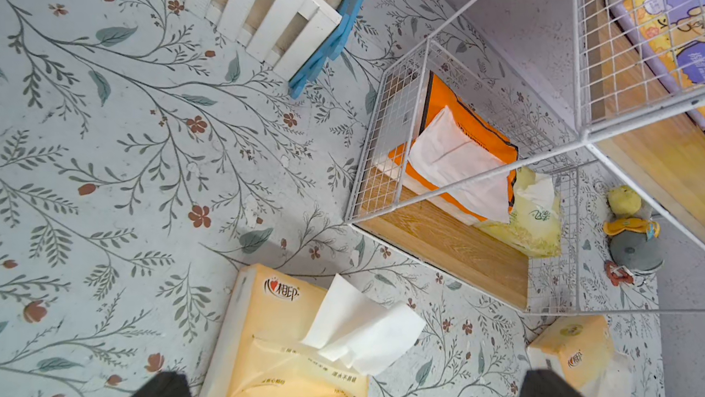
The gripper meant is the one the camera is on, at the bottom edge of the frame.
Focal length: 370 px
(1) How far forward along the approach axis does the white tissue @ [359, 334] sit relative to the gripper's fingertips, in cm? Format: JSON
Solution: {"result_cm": 13.1}
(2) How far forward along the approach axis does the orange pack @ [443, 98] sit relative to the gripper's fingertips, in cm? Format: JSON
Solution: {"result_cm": 31.0}
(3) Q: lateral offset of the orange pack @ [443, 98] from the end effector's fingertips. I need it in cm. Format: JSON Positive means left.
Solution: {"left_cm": -8.0}
